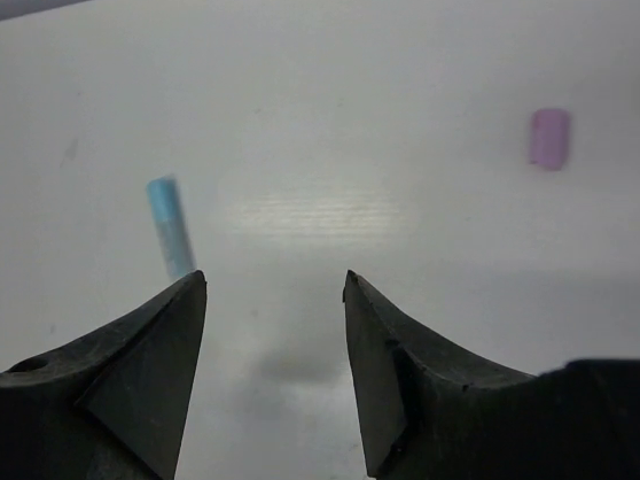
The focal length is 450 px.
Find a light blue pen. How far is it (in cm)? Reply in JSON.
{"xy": [163, 195], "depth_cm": 45.8}
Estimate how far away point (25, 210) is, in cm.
55.8
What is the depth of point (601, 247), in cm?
32.5
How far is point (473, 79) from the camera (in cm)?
36.0
